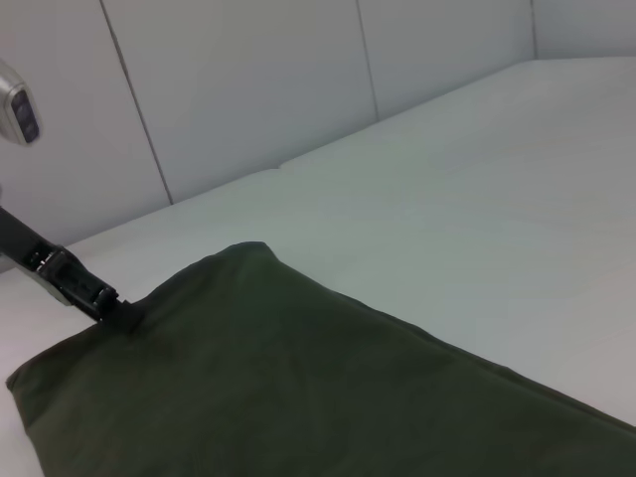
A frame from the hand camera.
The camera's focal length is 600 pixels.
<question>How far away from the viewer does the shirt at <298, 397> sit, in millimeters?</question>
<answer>About 374 mm.</answer>
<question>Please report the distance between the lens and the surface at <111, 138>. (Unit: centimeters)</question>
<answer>About 80.1 cm.</answer>
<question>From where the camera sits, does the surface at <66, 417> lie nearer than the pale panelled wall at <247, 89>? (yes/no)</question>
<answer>Yes.</answer>
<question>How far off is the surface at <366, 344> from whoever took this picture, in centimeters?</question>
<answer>About 41.0 cm.</answer>
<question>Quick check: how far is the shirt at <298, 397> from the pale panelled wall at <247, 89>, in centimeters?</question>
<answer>About 61.0 cm.</answer>
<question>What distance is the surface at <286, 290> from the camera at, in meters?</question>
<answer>About 0.515 m.</answer>
